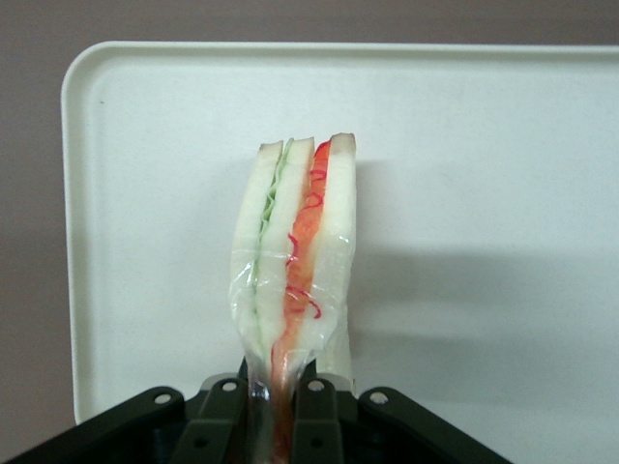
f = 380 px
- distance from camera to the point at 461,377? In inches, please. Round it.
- around 9in
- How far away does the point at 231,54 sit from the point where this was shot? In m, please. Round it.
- around 0.22m
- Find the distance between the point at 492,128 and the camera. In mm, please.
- around 210mm
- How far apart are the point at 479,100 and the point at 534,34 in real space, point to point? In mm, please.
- around 44mm
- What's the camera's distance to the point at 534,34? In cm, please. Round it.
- around 20cm
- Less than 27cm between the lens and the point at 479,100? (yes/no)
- yes
